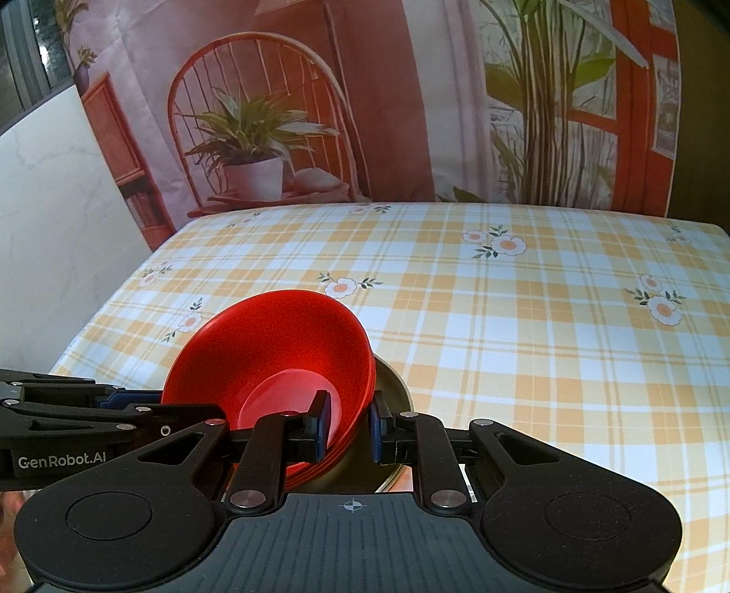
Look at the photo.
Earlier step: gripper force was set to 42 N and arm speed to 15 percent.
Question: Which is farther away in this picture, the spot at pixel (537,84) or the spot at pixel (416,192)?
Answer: The spot at pixel (416,192).

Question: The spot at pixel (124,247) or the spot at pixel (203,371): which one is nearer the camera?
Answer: The spot at pixel (203,371).

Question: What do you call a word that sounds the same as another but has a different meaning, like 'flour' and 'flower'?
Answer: A homophone

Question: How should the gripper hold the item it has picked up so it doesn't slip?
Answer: Grip the rim firmly but gently.

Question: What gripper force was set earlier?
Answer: 42 N

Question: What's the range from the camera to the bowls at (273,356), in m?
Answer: 0.204m.

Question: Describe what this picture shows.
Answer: A black gripper holds a tilted red bowl by its rim over another round dish on a table with a checked, flowery cloth, in front of a backdrop with a chair and plants.

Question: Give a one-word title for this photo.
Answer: Gripping

